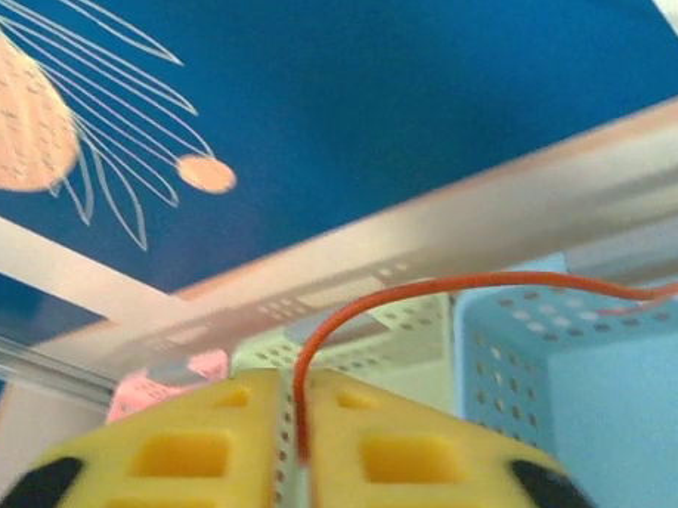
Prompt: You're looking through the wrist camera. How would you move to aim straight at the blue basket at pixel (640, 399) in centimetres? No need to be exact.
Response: right: 18 centimeters, then down: 16 centimeters

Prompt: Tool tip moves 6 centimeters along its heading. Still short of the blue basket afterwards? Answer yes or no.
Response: yes

